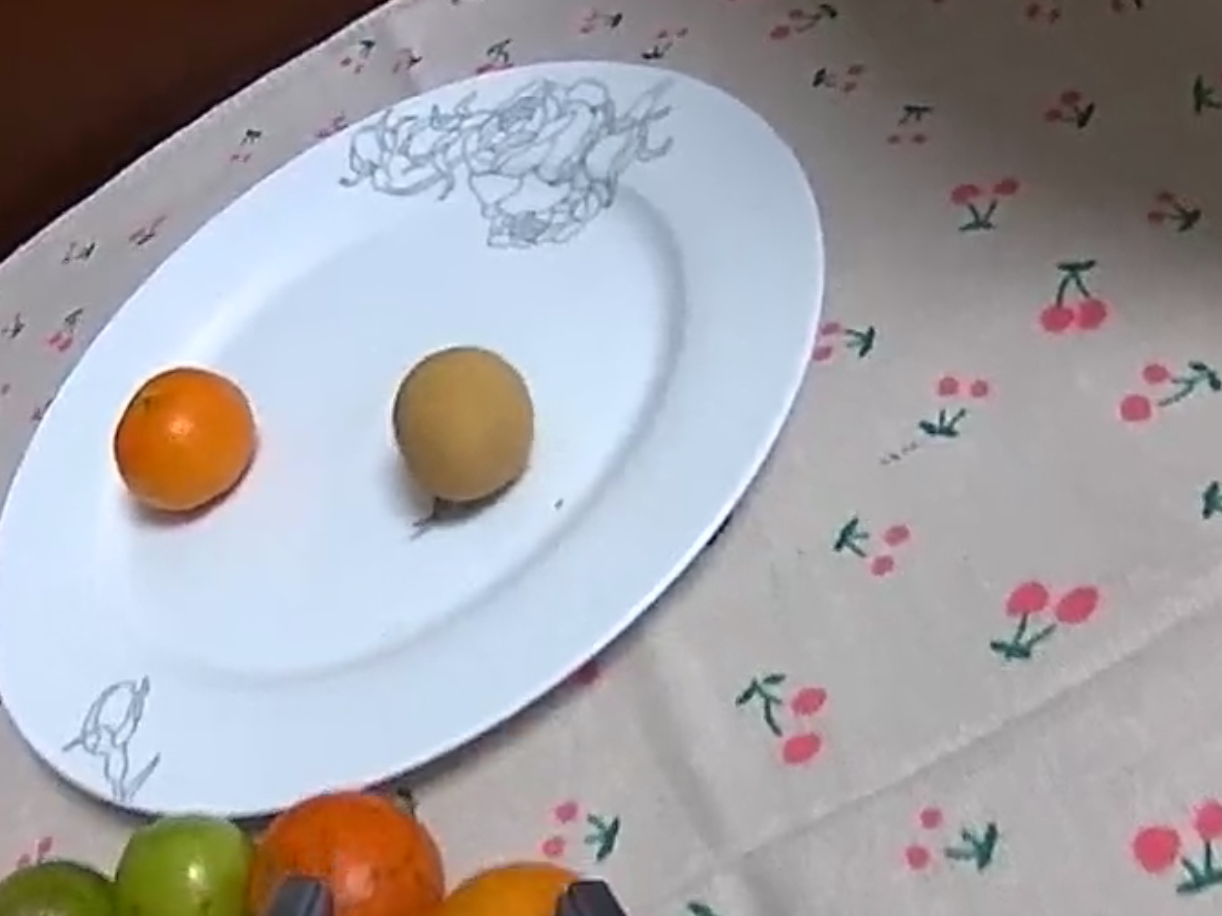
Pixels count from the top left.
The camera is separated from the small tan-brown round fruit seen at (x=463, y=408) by twenty-five centimetres.
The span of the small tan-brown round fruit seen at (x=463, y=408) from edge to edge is three centimetres.
